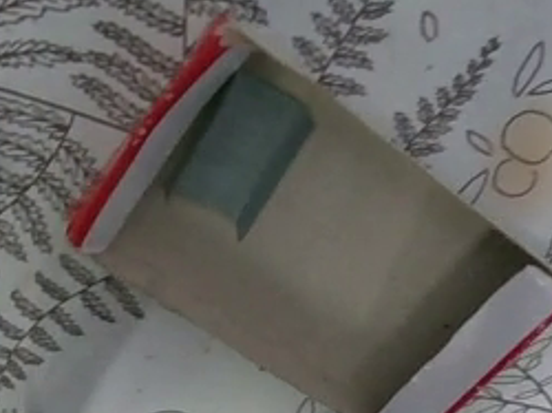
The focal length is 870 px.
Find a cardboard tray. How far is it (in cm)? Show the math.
Position in the image: (372, 292)
Endpoints: (140, 124), (486, 380)
Size in pixels = √((486 − 140)² + (380 − 124)²) = 430 px
Actual size ≈ 6.9 cm
Distance = focal length × actual size / size in pixels = 870 × 6.9 / 430 = 14.0 cm
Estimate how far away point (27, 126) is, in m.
0.12
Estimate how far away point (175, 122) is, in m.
0.12
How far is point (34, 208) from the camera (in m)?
0.13
